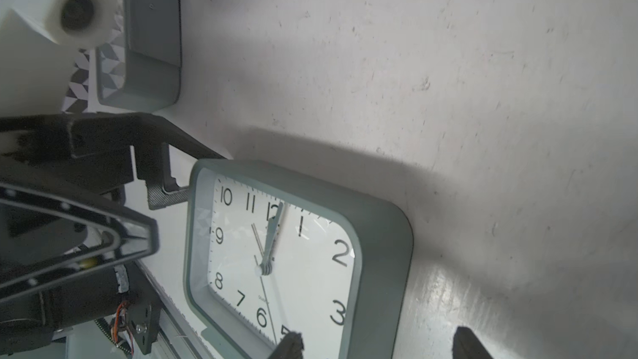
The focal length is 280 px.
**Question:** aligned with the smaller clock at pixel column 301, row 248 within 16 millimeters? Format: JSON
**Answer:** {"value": false}

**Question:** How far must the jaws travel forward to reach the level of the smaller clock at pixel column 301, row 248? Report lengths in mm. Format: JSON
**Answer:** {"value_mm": 73}

